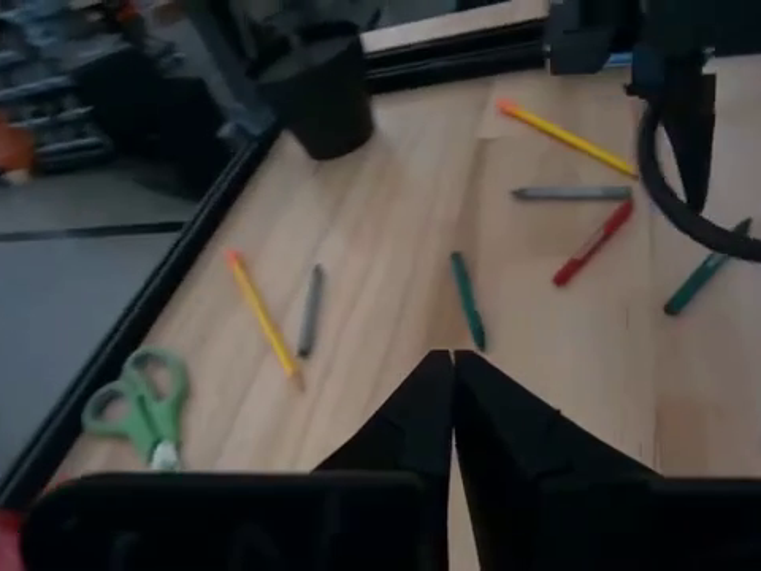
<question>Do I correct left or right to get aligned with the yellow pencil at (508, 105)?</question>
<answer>Right</answer>
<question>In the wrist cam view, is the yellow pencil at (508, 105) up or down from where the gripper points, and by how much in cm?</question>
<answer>5.4 cm up</answer>
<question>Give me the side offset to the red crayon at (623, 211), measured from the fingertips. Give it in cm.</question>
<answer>13.4 cm right</answer>
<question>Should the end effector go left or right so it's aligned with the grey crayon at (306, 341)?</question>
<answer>Left</answer>
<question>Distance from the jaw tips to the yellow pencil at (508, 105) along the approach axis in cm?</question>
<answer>42.4 cm</answer>
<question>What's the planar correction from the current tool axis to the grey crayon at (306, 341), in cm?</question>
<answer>8.7 cm left and 10.3 cm down</answer>
